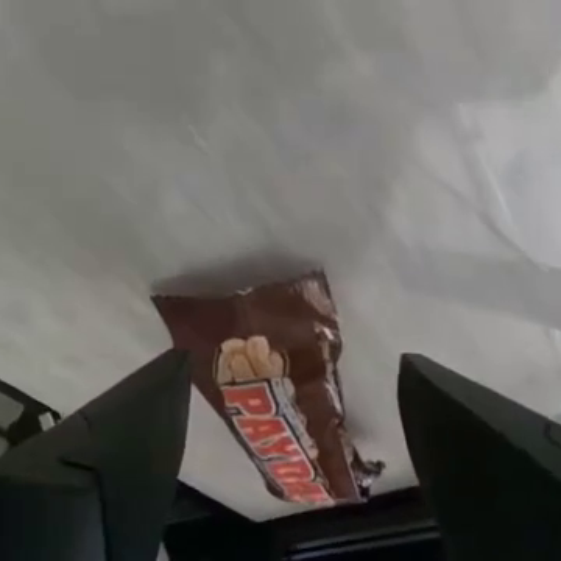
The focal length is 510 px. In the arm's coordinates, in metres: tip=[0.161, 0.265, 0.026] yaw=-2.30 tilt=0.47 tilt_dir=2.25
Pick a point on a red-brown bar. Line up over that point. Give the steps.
Red-brown bar: at (281, 396)
Spot straight below the gripper: (298, 320)
Error right in the image ≈ -0.003 m
Error up in the image ≈ -0.019 m
Image right, in the arm's axes = (cos(yaw), sin(yaw)) = (cos(-2.30), sin(-2.30)) = (-0.666, -0.746)
Image up, in the arm's axes = (-sin(yaw), cos(yaw)) = (0.746, -0.666)
Move = error right * image right + error up * image up = -0.003 * (-0.666, -0.746) + (-0.019) * (0.746, -0.666) = (-0.012, 0.015) m
Goal = tip + move = (0.161, 0.265) + (-0.012, 0.015) = (0.149, 0.280) m
Distance to move = sqrt((-0.012)^2 + 0.015^2) = 0.019 m
Already lined up (within 0.02 m)? 0.019 < 0.02, so yes
